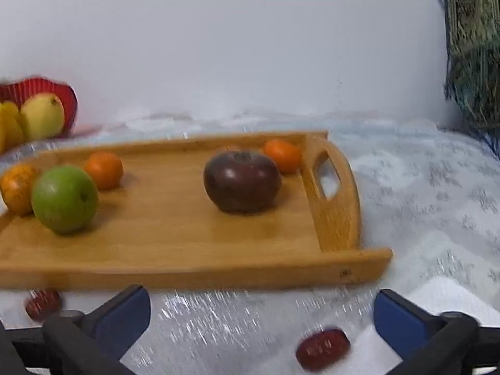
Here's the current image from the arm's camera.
<question>Where should a highlight box go to cover the green apple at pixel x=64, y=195, right or left?</question>
<answer>Left.</answer>
<question>Imagine a barrier running down the left edge of the frame. Which would be nearer to it sideways, the dark brown fruit at pixel x=241, y=181 or the green apple?</question>
<answer>The green apple.</answer>
<question>Suppose the wooden tray at pixel x=157, y=233 gets bumped leftward in the photo. Does that move it toward the centre?</question>
<answer>No.</answer>
